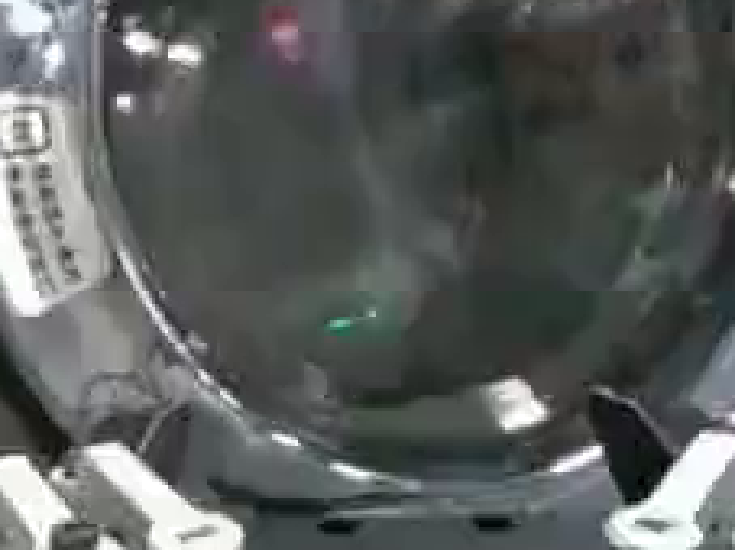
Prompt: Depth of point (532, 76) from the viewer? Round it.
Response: 65 cm

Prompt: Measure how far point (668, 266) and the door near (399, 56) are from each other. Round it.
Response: 22 cm

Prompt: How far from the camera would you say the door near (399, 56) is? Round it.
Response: 62 cm

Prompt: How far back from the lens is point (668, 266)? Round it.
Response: 68 cm

